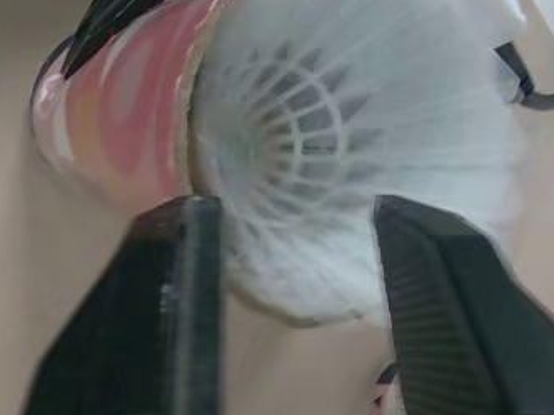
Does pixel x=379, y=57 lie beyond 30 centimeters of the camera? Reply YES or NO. NO.
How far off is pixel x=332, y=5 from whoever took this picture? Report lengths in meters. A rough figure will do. 0.12 meters.
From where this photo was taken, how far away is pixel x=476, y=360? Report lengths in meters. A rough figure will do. 0.07 meters.
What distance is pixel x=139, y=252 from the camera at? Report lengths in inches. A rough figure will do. 3 inches.
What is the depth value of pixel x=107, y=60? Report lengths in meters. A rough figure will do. 0.16 meters.
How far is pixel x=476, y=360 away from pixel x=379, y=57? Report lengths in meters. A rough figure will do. 0.08 meters.
